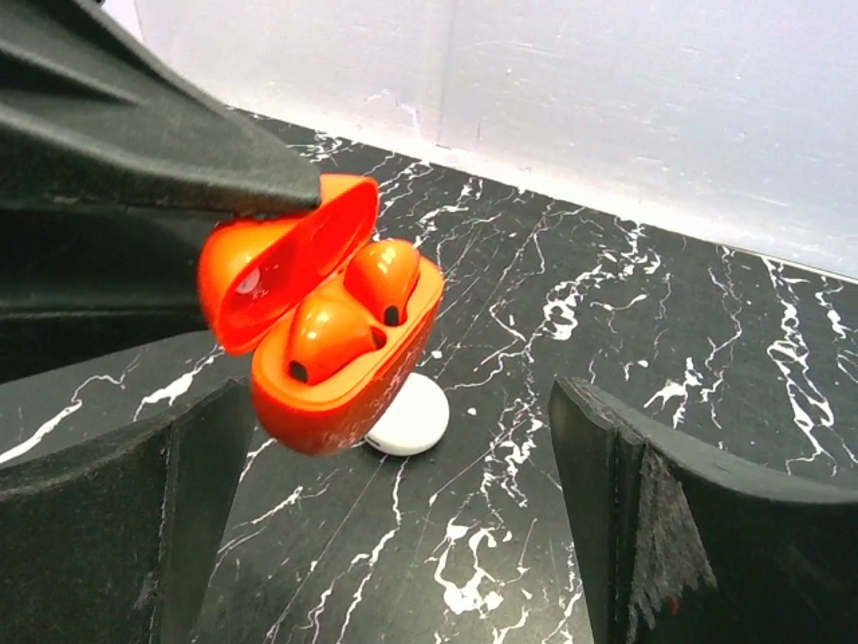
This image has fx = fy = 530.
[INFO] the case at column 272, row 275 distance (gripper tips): 0.066 meters
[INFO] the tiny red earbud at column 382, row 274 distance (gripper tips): 0.055 meters
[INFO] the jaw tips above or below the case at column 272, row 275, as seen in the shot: below
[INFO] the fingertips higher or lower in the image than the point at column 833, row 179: lower
